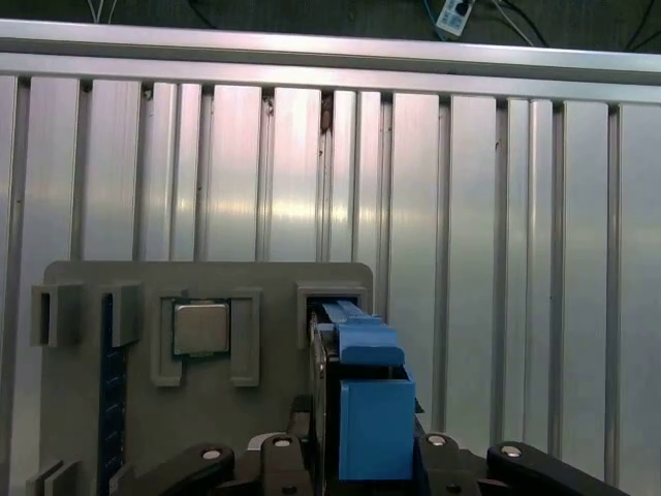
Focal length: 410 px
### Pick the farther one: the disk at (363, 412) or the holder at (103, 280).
It would be the holder.

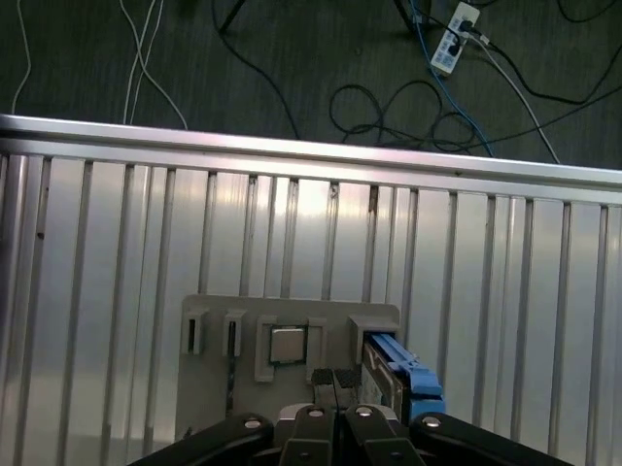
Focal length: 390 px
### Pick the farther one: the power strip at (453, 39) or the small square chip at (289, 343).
It would be the power strip.

